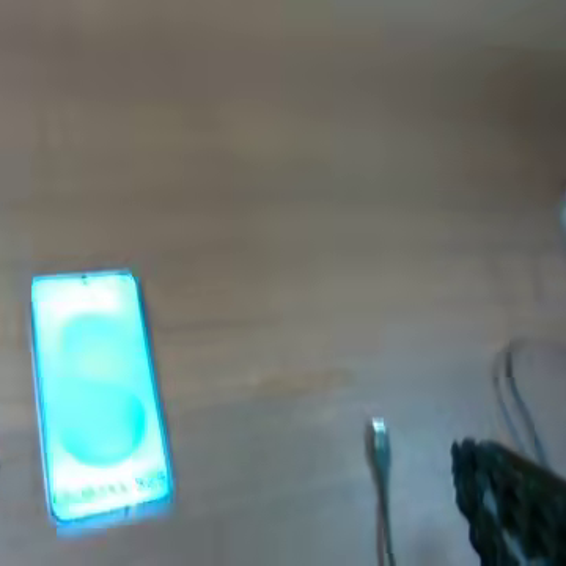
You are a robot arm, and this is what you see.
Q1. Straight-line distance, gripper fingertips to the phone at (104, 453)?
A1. 22.7 centimetres

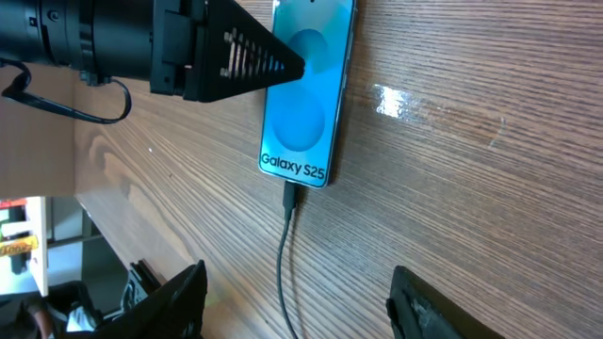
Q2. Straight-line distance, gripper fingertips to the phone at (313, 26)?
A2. 19.5 centimetres

